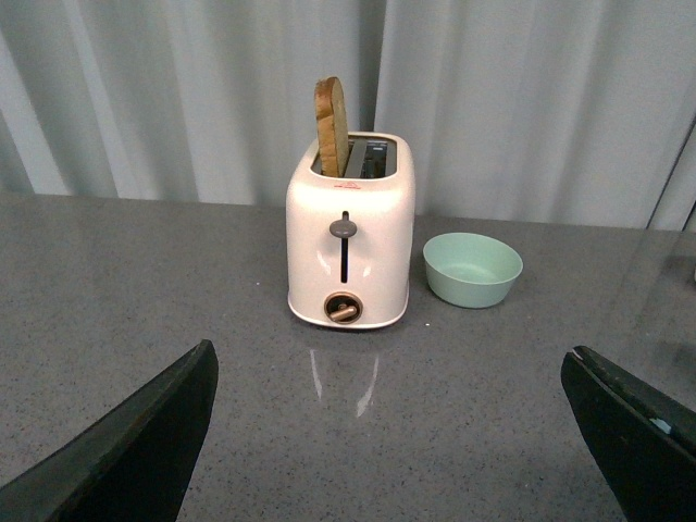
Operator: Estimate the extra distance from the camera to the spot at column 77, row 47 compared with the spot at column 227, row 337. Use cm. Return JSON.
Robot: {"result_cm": 15.7}
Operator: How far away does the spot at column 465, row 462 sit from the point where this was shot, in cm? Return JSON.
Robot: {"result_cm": 34.4}
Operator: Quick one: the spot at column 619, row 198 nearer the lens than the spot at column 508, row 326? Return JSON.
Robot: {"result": false}
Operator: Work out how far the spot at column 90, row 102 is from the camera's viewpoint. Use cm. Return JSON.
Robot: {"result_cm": 67.8}
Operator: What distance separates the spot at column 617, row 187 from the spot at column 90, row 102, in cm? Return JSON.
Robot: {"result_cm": 84.5}
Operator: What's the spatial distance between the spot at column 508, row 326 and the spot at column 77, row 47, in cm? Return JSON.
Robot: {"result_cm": 70.0}
